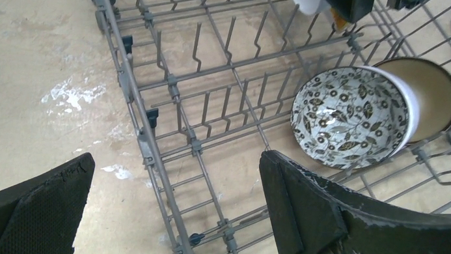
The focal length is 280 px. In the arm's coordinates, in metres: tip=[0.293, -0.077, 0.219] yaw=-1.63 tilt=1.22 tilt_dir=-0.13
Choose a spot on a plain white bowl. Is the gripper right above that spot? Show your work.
Plain white bowl: at (407, 93)
Spot straight below the gripper: (155, 192)
Offset right in the picture ≈ 0.238 m
Offset up in the picture ≈ 0.087 m
Picture right, in the arm's axes = (cos(yaw), sin(yaw)) = (cos(-1.63), sin(-1.63)) = (-0.059, -0.998)
Picture up, in the arm's axes = (-sin(yaw), cos(yaw)) = (0.998, -0.059)
Move = offset right × picture right + offset up × picture up = 0.238 × (-0.059, -0.998) + 0.087 × (0.998, -0.059) = (0.073, -0.243) m
Goal = tip + move = (0.293, -0.077) + (0.073, -0.243) = (0.366, -0.320) m
Length of the move = √(0.073² + (-0.243)²) = 0.254 m
Lined up (within 0.02 m)? 0.254 ≥ 0.02, so no
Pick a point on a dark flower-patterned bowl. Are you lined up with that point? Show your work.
Dark flower-patterned bowl: at (351, 123)
Spot straight below the gripper: (155, 192)
Offset right in the picture ≈ 0.233 m
Offset up in the picture ≈ 0.080 m
Picture right, in the arm's axes = (cos(yaw), sin(yaw)) = (cos(-1.63), sin(-1.63)) = (-0.059, -0.998)
Picture up, in the arm's axes = (-sin(yaw), cos(yaw)) = (0.998, -0.059)
Move = offset right × picture right + offset up × picture up = 0.233 × (-0.059, -0.998) + 0.080 × (0.998, -0.059) = (0.066, -0.237) m
Goal = tip + move = (0.293, -0.077) + (0.066, -0.237) = (0.359, -0.314) m
Length of the move = √(0.066² + (-0.237)²) = 0.246 m
Lined up (within 0.02 m)? 0.246 ≥ 0.02, so no
